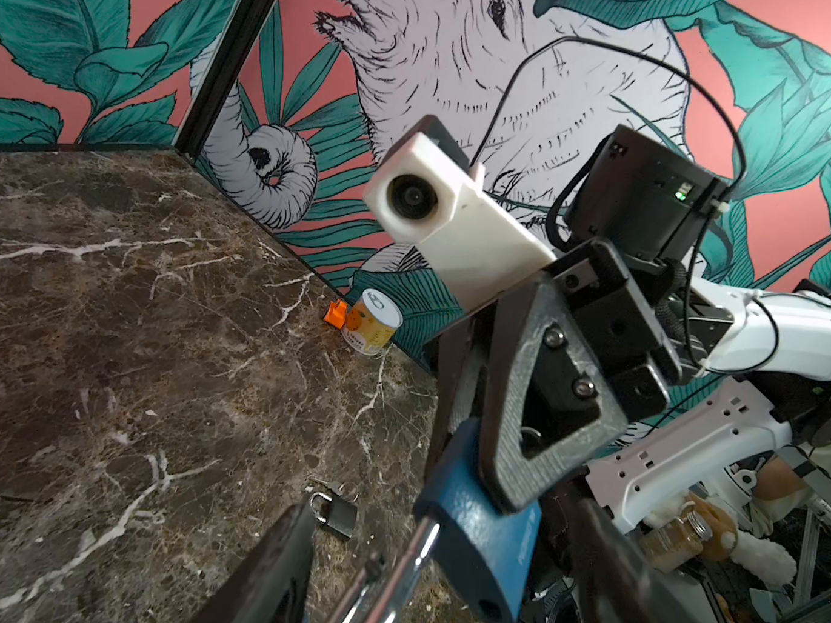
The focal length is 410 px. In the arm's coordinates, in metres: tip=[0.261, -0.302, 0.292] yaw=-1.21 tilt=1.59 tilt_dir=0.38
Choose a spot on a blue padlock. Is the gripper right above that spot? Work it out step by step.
Blue padlock: at (476, 544)
Going straight down, the gripper lands at: (422, 537)
Gap right in the picture ≈ 0.015 m
Gap up in the picture ≈ 0.002 m
Picture right, in the arm's axes = (cos(yaw), sin(yaw)) = (cos(-1.21), sin(-1.21)) = (0.353, -0.936)
Picture up, in the arm's axes = (-sin(yaw), cos(yaw)) = (0.936, 0.353)
Move = gap right · picture right + gap up · picture up = 0.015 · (0.353, -0.936) + 0.002 · (0.936, 0.353) = (0.007, -0.013) m
Target = tip + move = (0.261, -0.302) + (0.007, -0.013) = (0.268, -0.315) m
Length of the move = √(0.007² + (-0.013)²) = 0.015 m
Lined up (within 0.02 m)? 0.015 < 0.02, so yes
